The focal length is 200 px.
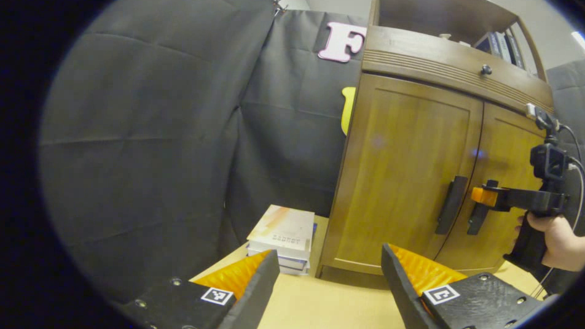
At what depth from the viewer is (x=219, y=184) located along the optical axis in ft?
3.31

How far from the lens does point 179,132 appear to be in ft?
2.58

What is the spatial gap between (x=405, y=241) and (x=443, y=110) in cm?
30.2

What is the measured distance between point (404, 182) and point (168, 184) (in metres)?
0.91

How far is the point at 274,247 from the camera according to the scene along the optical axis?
1.643ft

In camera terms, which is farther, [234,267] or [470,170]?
[470,170]

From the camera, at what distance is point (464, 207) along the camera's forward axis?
26.4 cm

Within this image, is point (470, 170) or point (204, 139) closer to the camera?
point (470, 170)

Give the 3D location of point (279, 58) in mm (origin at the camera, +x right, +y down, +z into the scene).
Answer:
(-91, -600, 860)

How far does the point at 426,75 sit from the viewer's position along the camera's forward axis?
24.5cm

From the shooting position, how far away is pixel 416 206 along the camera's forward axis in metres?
0.30

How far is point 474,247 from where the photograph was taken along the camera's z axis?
0.862 feet

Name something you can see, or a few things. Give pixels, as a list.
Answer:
- pale table (329,325)

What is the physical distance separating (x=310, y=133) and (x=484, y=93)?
72.1cm

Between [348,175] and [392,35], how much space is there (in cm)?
31.9

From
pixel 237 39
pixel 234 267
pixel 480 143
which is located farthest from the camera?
pixel 237 39

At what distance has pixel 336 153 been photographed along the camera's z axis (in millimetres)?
852

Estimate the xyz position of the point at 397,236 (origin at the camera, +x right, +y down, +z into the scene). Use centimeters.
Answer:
(20.3, 16.8, 33.0)
